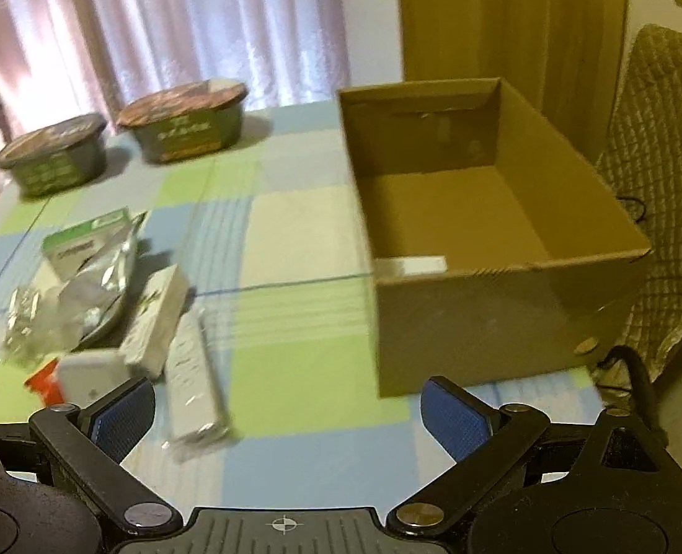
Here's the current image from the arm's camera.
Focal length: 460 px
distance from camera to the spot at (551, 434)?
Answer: approximately 8.3 cm
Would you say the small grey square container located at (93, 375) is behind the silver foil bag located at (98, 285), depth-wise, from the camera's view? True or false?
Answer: false
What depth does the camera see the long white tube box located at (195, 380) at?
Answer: approximately 37.2 cm
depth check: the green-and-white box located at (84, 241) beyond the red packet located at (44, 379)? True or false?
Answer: true
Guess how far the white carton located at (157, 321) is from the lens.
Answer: approximately 40.6 cm
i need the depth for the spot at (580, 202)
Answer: approximately 38.7 cm
